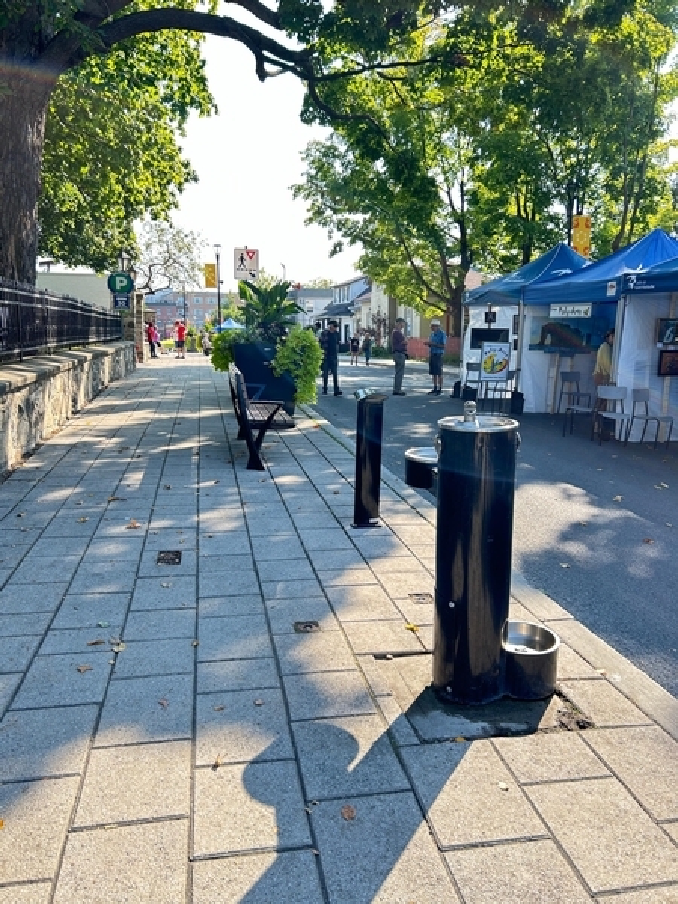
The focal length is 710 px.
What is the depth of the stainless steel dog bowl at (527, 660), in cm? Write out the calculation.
Endpoints: (530, 622), (530, 701)
True span ≈ 34.7 cm
Span in the image = 701 - 622 = 79 px
Distance from the camera = focal length · true span / span in the image = 710 · 34.7 / 79 = 311.9 cm
